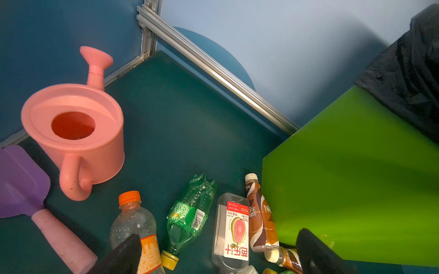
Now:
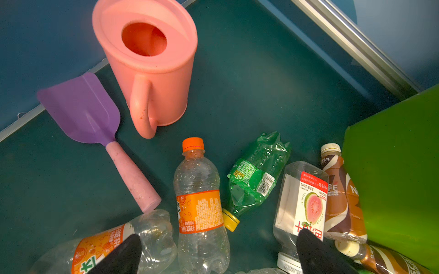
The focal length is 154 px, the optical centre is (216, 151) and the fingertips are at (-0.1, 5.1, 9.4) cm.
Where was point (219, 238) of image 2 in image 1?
out of view
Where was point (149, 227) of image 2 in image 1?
out of view
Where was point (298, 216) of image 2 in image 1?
[227, 240]
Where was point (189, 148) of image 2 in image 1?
[125, 202]
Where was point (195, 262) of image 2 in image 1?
out of view
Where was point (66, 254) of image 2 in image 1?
out of view
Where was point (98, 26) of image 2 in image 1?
[27, 119]
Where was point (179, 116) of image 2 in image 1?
[116, 171]
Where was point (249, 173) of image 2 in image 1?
[184, 212]
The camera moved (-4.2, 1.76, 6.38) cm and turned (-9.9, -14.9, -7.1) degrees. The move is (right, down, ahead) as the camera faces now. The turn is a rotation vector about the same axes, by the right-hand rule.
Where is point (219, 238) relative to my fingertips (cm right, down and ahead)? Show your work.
Match in image 1: out of view, so can't triangulate
Depth ~ 17.8 cm
Right of the camera ~ 0.3 cm
Down from the camera ~ 9.3 cm
From the fingertips = (right, down, depth) - fingertips = (0.3, 9.3, 17.8) - (-0.1, 5.1, 9.4) = (0.4, 4.2, 8.4) cm
If I closed now, would that point be between the fingertips? no
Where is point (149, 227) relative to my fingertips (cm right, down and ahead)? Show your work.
Match in image 1: out of view, so can't triangulate
Depth ~ 16.6 cm
Right of the camera ~ -7.2 cm
Down from the camera ~ 7.6 cm
From the fingertips = (right, down, depth) - fingertips = (-7.2, 7.6, 16.6) - (-0.1, 5.1, 9.4) = (-7.1, 2.5, 7.2) cm
If I closed now, would that point be between the fingertips? no
